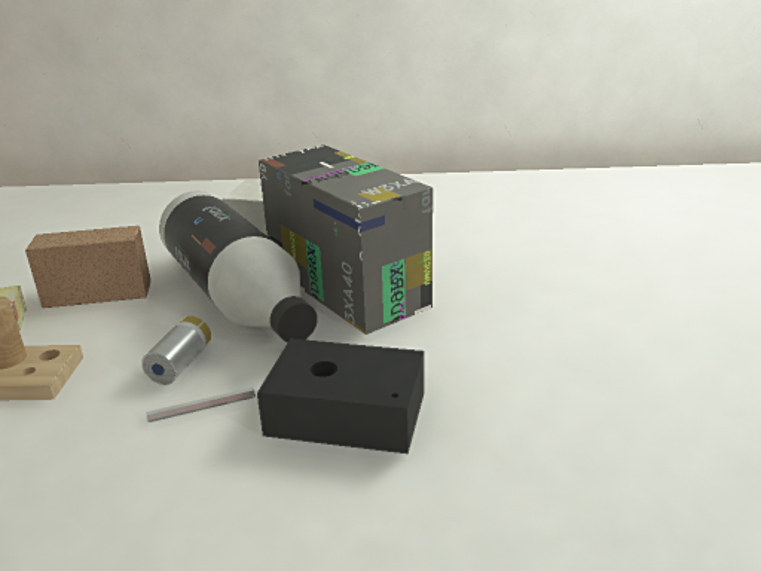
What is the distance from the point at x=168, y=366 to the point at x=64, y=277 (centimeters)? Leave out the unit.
16.5
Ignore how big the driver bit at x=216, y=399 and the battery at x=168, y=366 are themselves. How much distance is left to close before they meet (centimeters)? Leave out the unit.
2.7
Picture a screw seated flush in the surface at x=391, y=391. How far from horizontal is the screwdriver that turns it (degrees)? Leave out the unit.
89
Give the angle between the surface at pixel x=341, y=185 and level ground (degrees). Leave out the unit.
0
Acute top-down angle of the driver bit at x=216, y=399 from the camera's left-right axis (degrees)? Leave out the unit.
20
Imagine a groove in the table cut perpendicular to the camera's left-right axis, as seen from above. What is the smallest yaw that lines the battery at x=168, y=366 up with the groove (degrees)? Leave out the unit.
17
